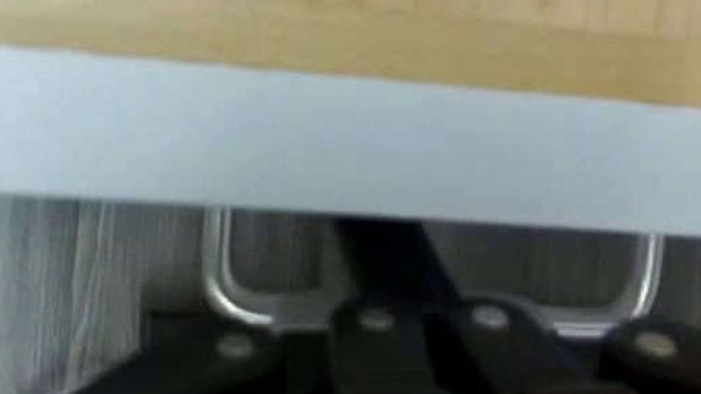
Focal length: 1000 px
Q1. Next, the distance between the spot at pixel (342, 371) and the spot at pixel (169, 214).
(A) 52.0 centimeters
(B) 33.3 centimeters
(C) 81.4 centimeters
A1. (C)

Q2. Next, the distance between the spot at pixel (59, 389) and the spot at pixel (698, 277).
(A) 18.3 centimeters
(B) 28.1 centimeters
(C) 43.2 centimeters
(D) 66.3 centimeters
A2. (D)

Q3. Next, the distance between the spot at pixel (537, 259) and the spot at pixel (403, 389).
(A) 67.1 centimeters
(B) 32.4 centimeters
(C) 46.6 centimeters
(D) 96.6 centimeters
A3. (D)

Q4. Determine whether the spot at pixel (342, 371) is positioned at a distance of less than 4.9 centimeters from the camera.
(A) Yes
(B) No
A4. (B)

